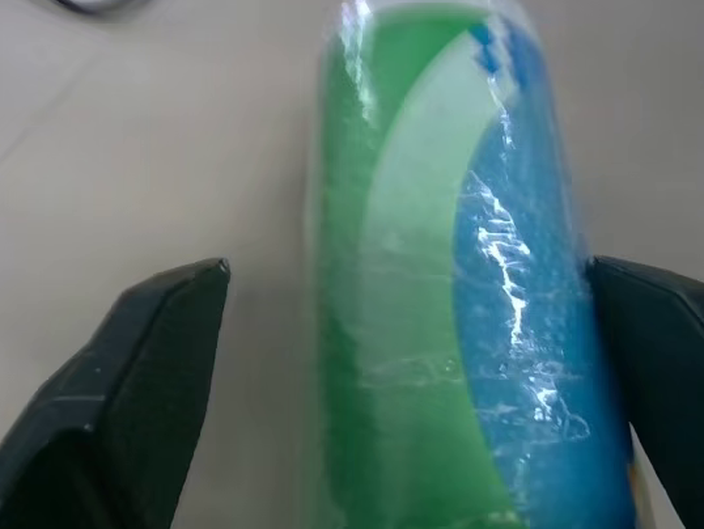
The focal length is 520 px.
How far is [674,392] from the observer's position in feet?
0.23

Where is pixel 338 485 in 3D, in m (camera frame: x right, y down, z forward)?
(-0.002, 0.032, 0.076)

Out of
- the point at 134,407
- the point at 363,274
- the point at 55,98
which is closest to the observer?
the point at 134,407

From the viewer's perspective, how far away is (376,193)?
0.296 feet

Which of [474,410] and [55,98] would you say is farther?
[55,98]

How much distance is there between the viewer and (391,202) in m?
0.09

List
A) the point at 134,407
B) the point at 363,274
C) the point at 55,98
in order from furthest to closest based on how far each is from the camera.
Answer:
the point at 55,98
the point at 363,274
the point at 134,407

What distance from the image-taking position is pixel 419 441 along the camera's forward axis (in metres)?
0.07

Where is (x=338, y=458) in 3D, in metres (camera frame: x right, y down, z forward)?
(-0.002, 0.028, 0.076)

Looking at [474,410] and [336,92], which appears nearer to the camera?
[474,410]

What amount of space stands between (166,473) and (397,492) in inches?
1.21

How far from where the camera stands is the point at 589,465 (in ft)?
0.23

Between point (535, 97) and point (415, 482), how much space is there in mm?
74

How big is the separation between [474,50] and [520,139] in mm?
21

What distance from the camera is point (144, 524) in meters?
0.06

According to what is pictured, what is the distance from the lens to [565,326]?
0.08 meters

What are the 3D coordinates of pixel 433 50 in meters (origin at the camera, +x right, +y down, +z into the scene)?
(0.016, -0.041, 0.099)

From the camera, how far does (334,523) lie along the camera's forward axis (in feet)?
0.25

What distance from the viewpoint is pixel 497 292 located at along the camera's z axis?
0.266 feet

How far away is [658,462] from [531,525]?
0.95 inches

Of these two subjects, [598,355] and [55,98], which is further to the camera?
[55,98]

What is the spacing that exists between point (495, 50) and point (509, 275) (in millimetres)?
47
